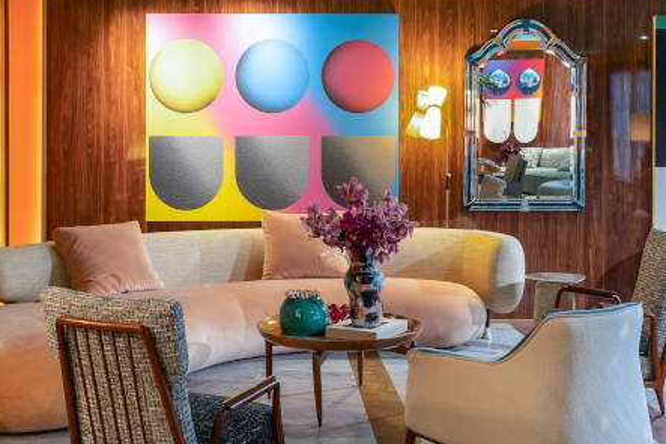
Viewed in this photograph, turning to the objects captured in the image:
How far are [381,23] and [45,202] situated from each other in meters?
2.87

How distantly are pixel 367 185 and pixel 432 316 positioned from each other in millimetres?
1298

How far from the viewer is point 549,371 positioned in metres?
2.71

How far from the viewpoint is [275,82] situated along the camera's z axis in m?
6.05

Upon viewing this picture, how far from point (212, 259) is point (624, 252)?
3.16 m

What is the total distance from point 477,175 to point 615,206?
1115 mm

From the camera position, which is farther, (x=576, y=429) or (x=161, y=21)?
(x=161, y=21)

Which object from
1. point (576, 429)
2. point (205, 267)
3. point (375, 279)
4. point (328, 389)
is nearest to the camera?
point (576, 429)

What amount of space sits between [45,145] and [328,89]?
216 cm

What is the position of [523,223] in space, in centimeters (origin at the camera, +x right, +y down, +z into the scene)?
(146, 0, 627)

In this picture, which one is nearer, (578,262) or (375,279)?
(375,279)

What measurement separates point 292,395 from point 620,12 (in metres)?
3.87

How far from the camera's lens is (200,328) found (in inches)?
184

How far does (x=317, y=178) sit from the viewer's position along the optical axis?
6.12m

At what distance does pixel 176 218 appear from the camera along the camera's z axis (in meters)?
6.08

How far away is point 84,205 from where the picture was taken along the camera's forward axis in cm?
607

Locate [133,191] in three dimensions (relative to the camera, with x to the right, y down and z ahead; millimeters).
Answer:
(-1508, -232, 6060)

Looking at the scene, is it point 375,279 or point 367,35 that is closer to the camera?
point 375,279

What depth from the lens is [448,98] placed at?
6.15m

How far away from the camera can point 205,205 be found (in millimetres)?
6078

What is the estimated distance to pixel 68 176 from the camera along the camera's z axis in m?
6.04

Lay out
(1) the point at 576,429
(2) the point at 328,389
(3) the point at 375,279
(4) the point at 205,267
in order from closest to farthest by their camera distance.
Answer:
(1) the point at 576,429
(3) the point at 375,279
(2) the point at 328,389
(4) the point at 205,267

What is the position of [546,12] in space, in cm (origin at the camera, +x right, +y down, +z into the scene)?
(163, -160, 612)
